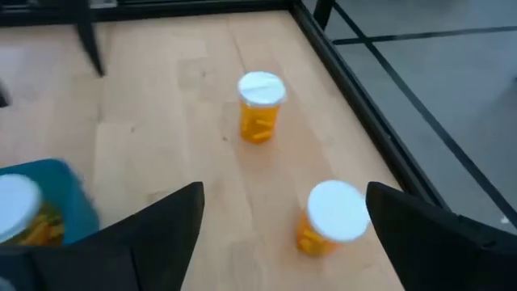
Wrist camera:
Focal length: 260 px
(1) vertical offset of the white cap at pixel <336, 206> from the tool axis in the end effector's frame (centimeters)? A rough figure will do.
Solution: Down 5 cm
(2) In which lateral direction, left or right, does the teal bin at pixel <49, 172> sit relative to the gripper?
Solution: Left
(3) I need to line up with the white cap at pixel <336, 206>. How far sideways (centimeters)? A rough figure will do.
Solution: Right 4 cm
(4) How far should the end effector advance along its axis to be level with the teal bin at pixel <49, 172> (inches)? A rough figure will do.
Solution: 3 in
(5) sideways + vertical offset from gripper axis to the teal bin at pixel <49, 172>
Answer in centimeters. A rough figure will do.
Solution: Left 16 cm, then down 3 cm
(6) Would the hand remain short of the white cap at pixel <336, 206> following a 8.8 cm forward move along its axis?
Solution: No
